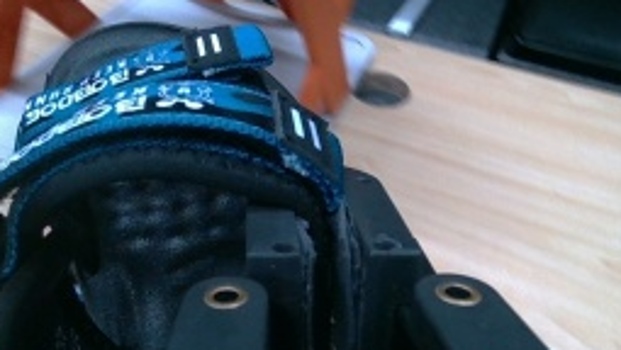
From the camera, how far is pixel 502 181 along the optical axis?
37.2 centimetres

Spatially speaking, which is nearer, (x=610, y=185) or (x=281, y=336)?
(x=281, y=336)

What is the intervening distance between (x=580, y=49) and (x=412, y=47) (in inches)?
24.70

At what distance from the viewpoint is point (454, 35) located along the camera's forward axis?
1755 millimetres

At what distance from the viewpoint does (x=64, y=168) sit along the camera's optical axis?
9.1 centimetres

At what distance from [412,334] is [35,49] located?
1.513ft

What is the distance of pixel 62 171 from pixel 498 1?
2.092 m

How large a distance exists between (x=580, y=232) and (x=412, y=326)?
313mm

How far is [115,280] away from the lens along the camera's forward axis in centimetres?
12.7

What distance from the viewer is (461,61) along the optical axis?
0.476m

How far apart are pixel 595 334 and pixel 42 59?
428mm

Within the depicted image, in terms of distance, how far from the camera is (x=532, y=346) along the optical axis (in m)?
0.063

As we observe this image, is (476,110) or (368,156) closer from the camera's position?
(368,156)

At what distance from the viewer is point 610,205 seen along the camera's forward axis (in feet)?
1.196

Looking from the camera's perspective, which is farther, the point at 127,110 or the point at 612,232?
the point at 612,232

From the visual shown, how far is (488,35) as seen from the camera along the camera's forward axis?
5.817 feet

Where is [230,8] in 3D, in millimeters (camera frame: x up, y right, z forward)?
(158, -77, 496)

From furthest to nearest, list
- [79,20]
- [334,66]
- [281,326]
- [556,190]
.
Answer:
[79,20], [556,190], [334,66], [281,326]

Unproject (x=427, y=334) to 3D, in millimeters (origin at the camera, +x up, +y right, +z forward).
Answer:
(-20, 15, 68)

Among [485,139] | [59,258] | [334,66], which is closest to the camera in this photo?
[59,258]

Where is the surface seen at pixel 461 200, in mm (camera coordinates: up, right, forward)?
(-17, 97, 355)

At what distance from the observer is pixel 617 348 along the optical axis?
0.289 m

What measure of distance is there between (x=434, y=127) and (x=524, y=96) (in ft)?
0.313
